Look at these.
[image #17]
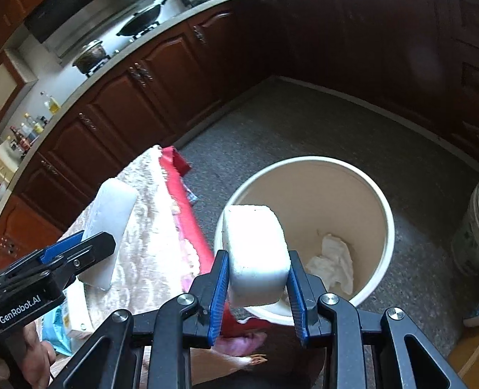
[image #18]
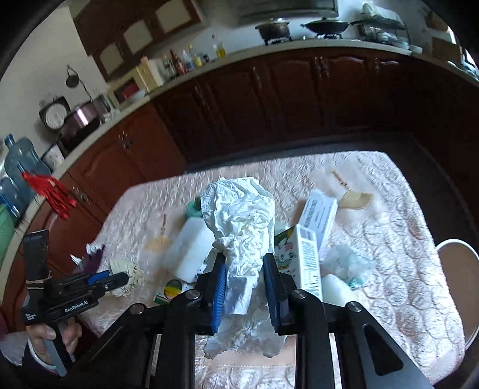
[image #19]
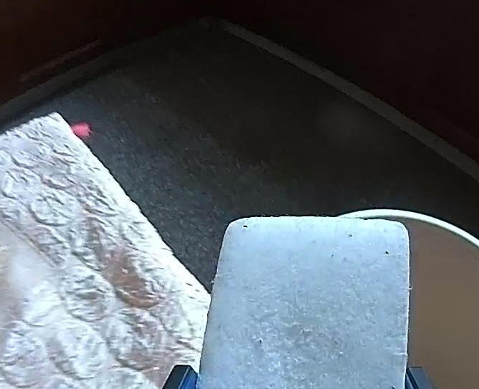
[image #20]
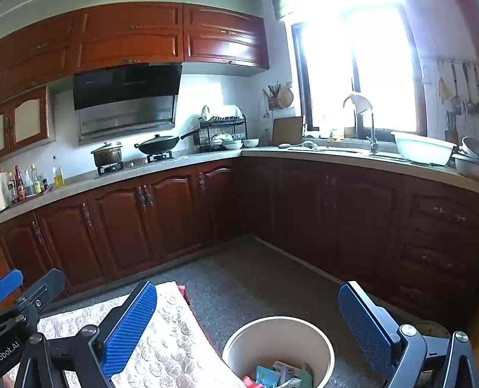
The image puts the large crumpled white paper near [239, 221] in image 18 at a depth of 12.7 cm.
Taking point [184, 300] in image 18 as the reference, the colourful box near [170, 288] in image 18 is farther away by 17.3 cm.
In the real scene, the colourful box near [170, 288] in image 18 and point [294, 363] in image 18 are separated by 20.0 cm, point to point.
